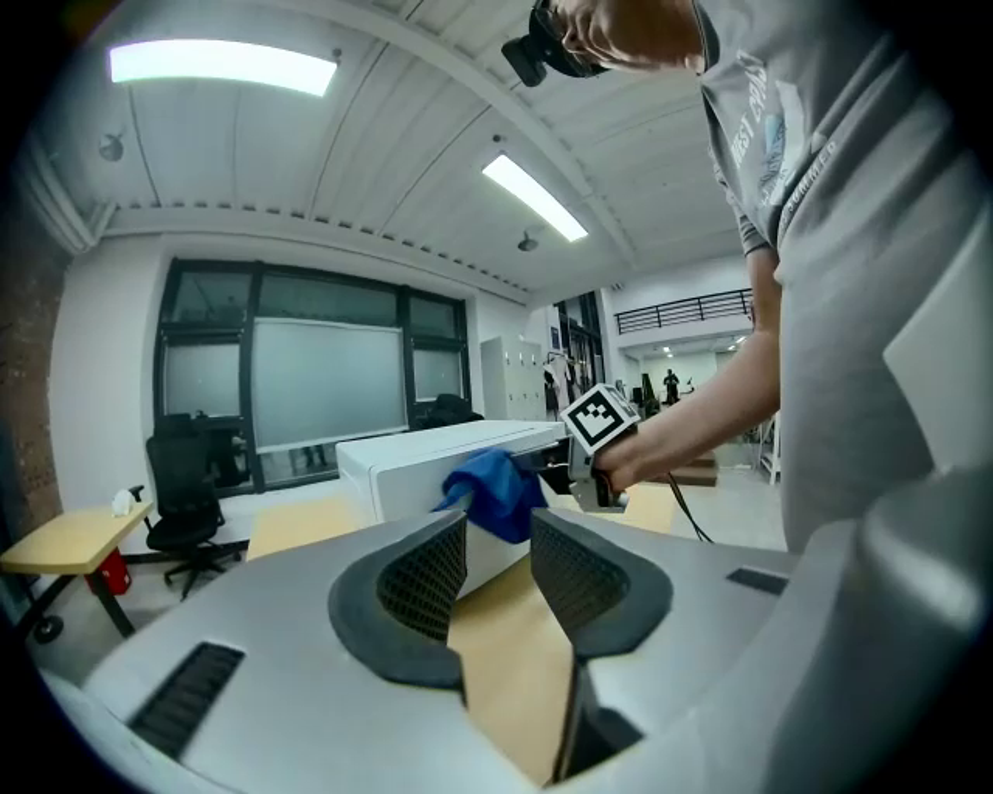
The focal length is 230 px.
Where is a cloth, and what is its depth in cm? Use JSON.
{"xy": [494, 490], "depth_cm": 29.2}
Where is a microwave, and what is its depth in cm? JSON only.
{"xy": [407, 466], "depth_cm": 28.1}
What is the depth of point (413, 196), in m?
1.677
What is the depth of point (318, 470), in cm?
205.2
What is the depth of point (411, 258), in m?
2.475
